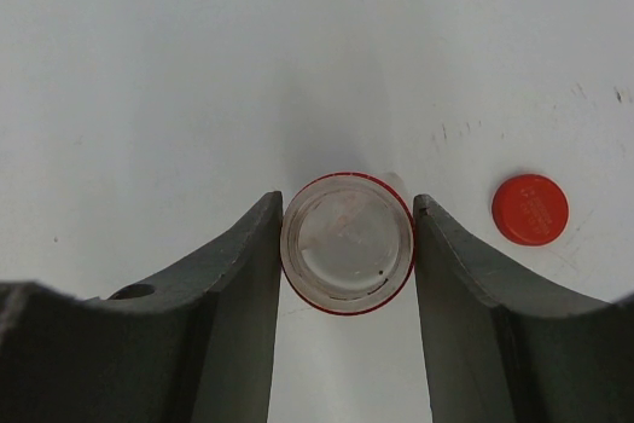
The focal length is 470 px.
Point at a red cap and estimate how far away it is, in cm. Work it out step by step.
Location: (529, 203)
Opposite edges: (493, 210), (568, 210)
Apparent span = 568 - 493 = 75 px
Actual span ≈ 4.0 cm
Depth = focal length · actual span / apparent span = 470 · 4.0 / 75 = 25.1 cm
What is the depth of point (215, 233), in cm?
26.8
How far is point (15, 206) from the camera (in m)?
0.271
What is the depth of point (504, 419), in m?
0.068
